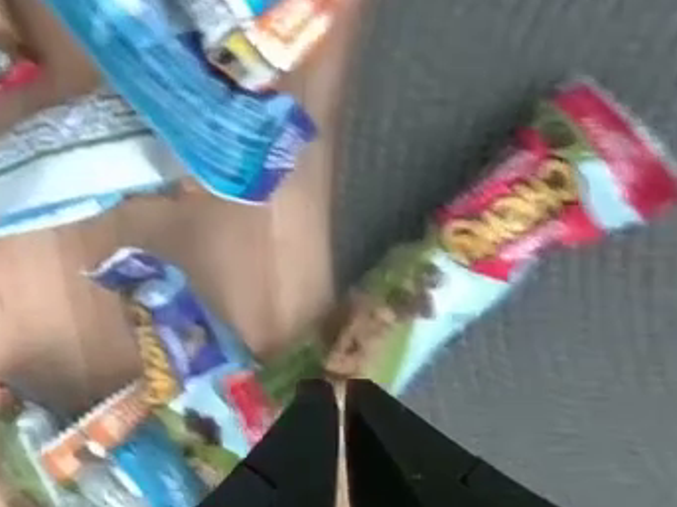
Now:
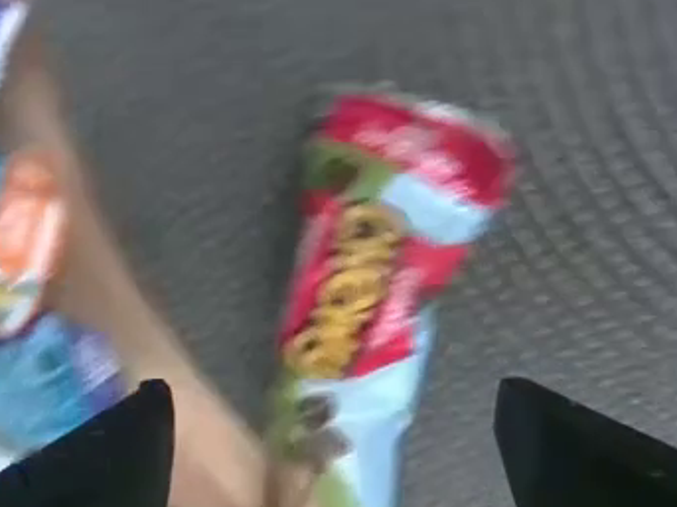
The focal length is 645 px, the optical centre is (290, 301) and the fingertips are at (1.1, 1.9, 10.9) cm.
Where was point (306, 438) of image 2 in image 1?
[411, 293]
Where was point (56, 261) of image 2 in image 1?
[298, 59]
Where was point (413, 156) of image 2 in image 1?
[614, 154]
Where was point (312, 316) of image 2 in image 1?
[479, 214]
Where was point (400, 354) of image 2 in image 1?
[502, 277]
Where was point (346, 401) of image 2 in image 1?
[451, 284]
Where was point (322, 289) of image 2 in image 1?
[498, 200]
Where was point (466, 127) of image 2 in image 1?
[660, 159]
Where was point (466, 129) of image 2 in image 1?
[659, 160]
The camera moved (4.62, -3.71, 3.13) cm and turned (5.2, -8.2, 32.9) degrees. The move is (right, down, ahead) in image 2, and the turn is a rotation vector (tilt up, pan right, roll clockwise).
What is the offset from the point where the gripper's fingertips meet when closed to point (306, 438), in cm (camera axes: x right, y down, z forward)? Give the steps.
Same point in image 1: (411, 293)
Lens distortion: small
Without the rotation = (411, 293) rotated by (-5.2, 8.2, -32.9) degrees = (496, 256)
Disparity in x = 496 - 306 = 190 px
Pixels from centre = 496 - 290 = 206 px
Depth = (focal length * move right - pixels from centre * move ahead) / disparity = (645 * 4.62 - 206 * 3.13) / 190 = (2979.9 - 644.78) / 190 = 2335.12 / 190 = 12.3 cm
Right of the camera = (x - centre x) * depth / focal length = (306 - 290) * 12.3 / 645 = 0.3 cm
Down from the camera = (y - centre y) * depth / focal length = (438 - 301) * 12.3 / 645 = 2.6 cm
Offset = (right, down, depth) - fingertips = (0.3, 2.6, 12.3) - (1.1, 1.9, 10.9) = (-0.8, 0.7, 1.4) cm
Would closing now pinch that exact spot? maybe
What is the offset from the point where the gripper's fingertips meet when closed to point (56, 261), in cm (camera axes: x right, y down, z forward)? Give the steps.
Same point in image 1: (298, 59)
Lens distortion: small
Without the rotation = (298, 59) rotated by (-5.2, 8.2, -32.9) degrees = (271, 129)
Disparity in x = 271 - 56 = 215 px
Pixels from centre = 271 - 290 = -19 px
Depth = (focal length * move right - pixels from centre * move ahead) / disparity = (645 * 4.62 - (-19) * 3.13) / 215 = (2979.9 - (-59.47)) / 215 = 3039.37 / 215 = 14.1 cm
Right of the camera = (x - centre x) * depth / focal length = (56 - 290) * 14.1 / 645 = -5.1 cm
Down from the camera = (y - centre y) * depth / focal length = (261 - 301) * 14.1 / 645 = -0.9 cm
Offset = (right, down, depth) - fingertips = (-5.1, -0.9, 14.1) - (1.1, 1.9, 10.9) = (-6.2, -2.8, 3.2) cm
Would closing now pinch that exact spot? no
